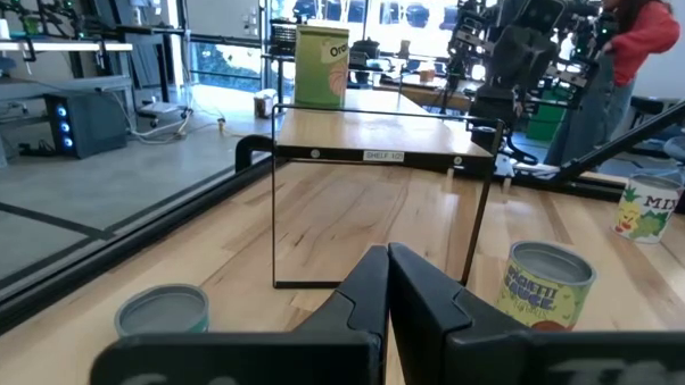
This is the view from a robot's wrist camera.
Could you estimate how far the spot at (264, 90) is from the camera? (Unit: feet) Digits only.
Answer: 14.3
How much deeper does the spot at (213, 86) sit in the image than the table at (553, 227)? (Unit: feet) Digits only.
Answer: 12.8
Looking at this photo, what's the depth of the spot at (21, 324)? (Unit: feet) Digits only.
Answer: 1.0
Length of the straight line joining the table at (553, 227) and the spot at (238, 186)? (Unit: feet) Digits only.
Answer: 1.6
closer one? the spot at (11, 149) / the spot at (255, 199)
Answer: spot at (255, 199)
